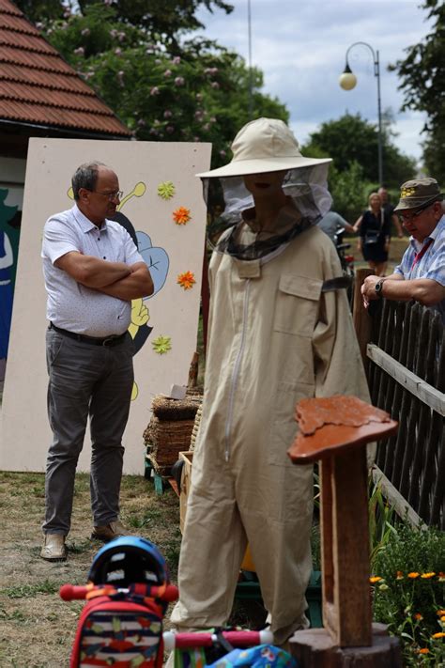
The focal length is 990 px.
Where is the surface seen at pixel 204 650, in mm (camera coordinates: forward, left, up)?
(2885, 54, -927)

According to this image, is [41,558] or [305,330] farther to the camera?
[41,558]

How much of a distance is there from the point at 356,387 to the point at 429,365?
4.32ft

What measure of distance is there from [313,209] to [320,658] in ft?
4.95

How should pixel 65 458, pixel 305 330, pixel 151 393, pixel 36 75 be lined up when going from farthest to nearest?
pixel 36 75
pixel 151 393
pixel 65 458
pixel 305 330

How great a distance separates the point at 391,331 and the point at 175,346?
2010mm

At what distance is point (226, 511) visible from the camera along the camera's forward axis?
349 cm

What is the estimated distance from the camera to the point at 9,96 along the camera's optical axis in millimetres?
10289

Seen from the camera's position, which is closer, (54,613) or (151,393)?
(54,613)

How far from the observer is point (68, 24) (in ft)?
59.5

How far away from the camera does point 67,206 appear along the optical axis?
23.1ft

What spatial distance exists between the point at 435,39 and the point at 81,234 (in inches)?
1004

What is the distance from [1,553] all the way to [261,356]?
254 centimetres

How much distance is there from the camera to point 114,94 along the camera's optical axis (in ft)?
53.7

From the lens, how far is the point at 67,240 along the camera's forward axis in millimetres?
5129

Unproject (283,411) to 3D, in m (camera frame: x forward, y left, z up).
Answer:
(3.36, -0.21, -0.26)

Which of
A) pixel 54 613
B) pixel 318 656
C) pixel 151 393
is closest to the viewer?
pixel 318 656

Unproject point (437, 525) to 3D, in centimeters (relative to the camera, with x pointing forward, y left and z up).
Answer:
(436, -95, -85)

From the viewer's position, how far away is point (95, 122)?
10.9 metres

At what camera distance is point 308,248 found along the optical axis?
3430 mm

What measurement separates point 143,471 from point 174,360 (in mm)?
821

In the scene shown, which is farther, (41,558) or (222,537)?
(41,558)

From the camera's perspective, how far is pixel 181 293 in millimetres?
6934
